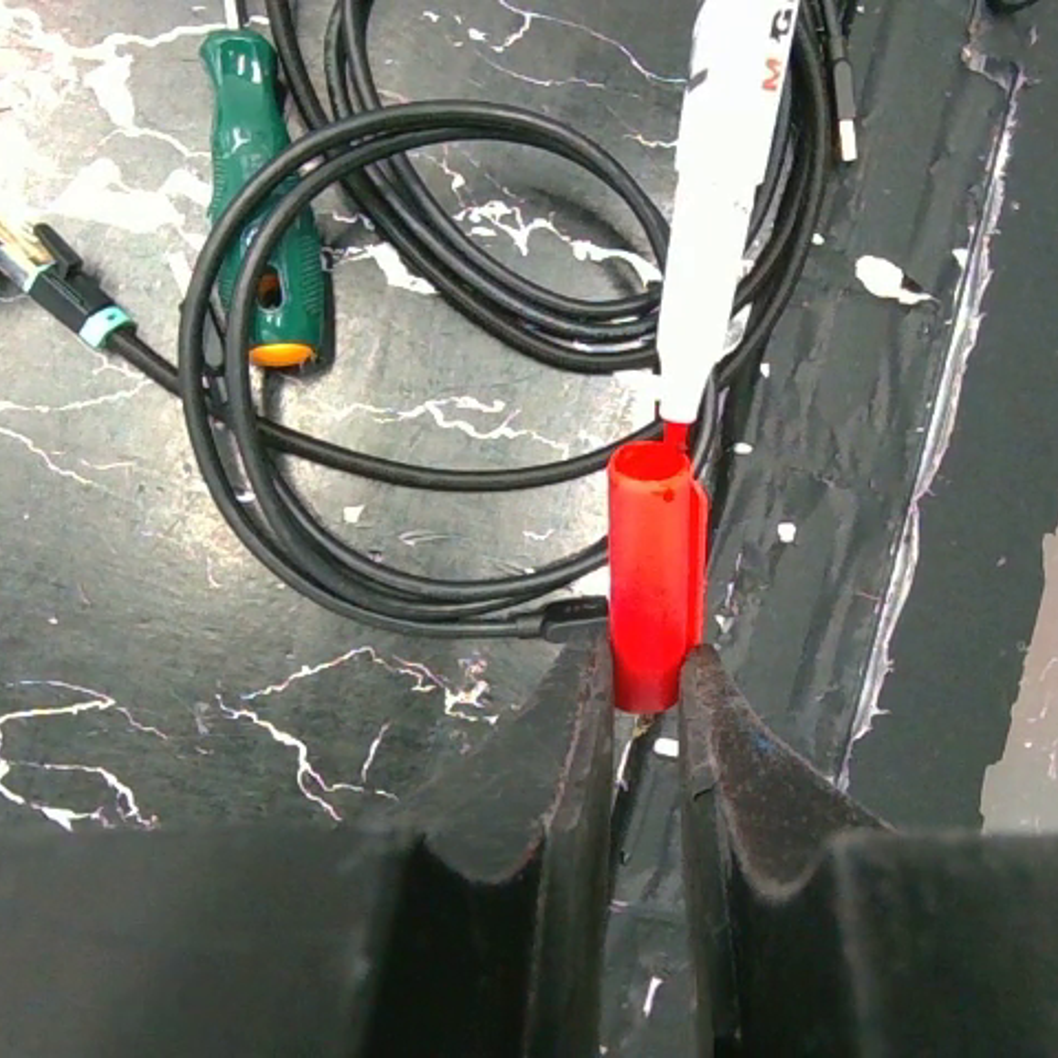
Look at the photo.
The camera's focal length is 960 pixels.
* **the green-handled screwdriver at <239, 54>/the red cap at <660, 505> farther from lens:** green-handled screwdriver
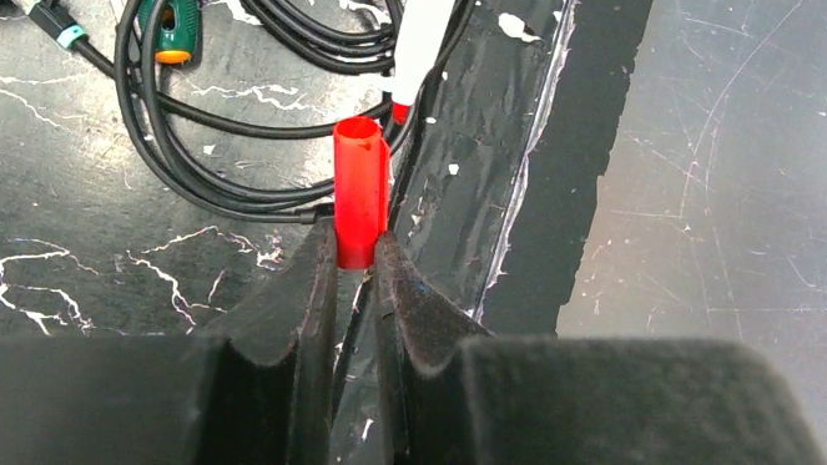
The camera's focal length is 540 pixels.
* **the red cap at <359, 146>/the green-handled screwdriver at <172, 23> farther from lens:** green-handled screwdriver
